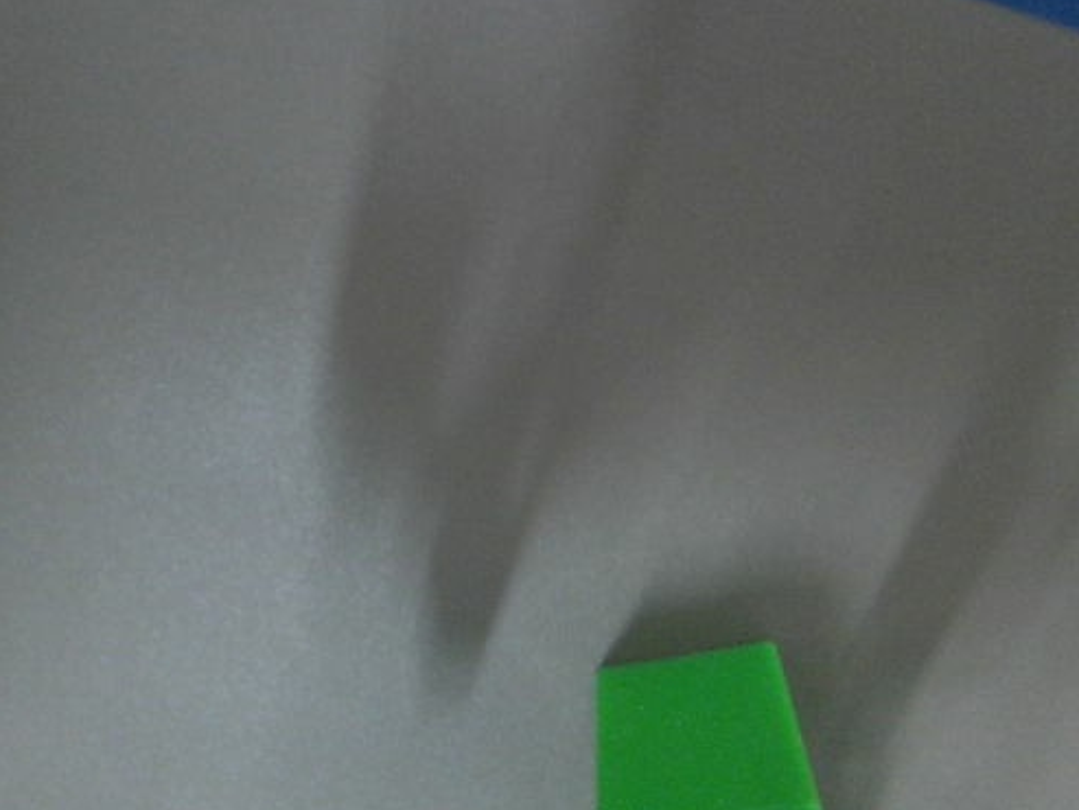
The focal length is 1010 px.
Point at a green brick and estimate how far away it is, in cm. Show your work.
Position in the image: (710, 749)
Opposite edges: (596, 756), (808, 756)
Span in the image = 808 − 596 = 212 px
Real span ≈ 3.2 cm
Distance from the camera = focal length × real span / span in the image = 1010 × 3.2 / 212 = 15.2 cm
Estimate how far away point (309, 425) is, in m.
0.167
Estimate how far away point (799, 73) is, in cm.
14.6
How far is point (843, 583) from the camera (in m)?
0.170
